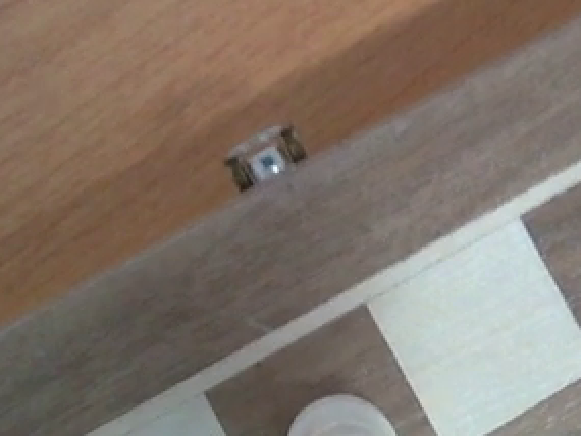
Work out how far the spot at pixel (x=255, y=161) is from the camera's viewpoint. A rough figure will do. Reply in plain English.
Relative to the camera, the spot at pixel (x=255, y=161) sits at a depth of 15 cm.
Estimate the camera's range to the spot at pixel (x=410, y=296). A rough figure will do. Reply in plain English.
Looking through the camera, the spot at pixel (x=410, y=296) is about 13 cm away.
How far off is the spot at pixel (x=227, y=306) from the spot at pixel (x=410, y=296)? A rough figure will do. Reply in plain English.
From the spot at pixel (x=410, y=296) to the spot at pixel (x=227, y=306) it is 3 cm.
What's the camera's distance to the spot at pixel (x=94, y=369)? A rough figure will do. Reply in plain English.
Along the camera's viewing axis, the spot at pixel (x=94, y=369) is 13 cm out.
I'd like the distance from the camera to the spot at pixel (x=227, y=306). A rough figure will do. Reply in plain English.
The spot at pixel (x=227, y=306) has a depth from the camera of 14 cm.
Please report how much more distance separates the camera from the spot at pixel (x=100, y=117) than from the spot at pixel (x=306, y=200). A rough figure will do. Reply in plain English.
The spot at pixel (x=100, y=117) is farther from the camera than the spot at pixel (x=306, y=200) by 3 cm.
